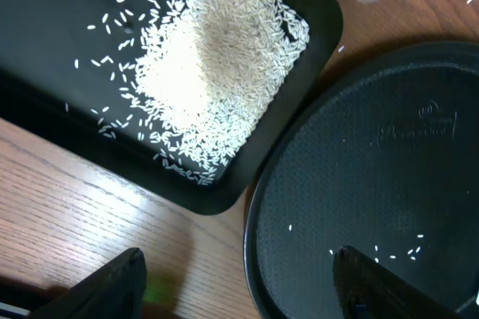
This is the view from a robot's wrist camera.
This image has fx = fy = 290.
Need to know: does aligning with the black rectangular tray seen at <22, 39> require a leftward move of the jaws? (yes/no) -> Yes
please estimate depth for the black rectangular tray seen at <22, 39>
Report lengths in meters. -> 0.207 m
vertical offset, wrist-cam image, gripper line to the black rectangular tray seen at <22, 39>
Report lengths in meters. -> Up 0.060 m
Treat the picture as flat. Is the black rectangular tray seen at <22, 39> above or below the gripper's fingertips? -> Above
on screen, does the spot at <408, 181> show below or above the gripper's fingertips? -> Above
